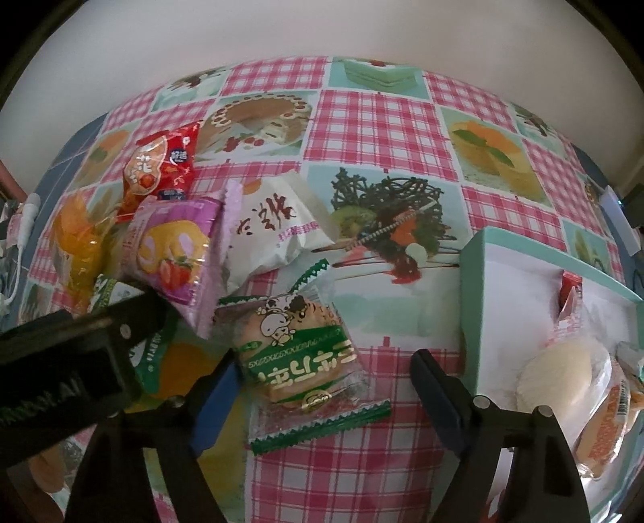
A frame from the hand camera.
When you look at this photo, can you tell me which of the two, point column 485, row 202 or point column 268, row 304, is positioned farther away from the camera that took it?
point column 485, row 202
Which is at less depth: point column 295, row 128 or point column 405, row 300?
point column 405, row 300
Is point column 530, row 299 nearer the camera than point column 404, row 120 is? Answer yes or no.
yes
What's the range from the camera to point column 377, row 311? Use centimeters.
12.9
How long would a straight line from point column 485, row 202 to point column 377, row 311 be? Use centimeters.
12.9
